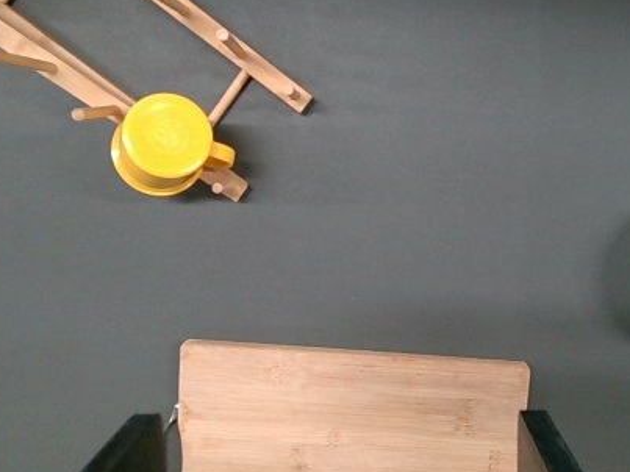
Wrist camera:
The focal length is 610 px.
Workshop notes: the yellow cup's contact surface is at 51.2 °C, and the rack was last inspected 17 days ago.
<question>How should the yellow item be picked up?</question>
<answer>Grip it by its handle or body and ease it off the peg without tipping the rack.</answer>
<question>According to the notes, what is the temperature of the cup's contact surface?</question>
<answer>51.2 °C</answer>
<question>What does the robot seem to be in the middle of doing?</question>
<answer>Possibly moving the wooden board</answer>
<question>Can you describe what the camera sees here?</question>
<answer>A yellow cup hangs upside down on a wooden rack with pegs at the upper left, and a light wooden board is at the bottom. Everything is on a plain dark grey surface, and two dark gripper fingers show at the bottom edge.</answer>
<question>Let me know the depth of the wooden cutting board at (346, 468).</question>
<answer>0.586 m</answer>
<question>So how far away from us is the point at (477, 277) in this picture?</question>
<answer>0.562 m</answer>
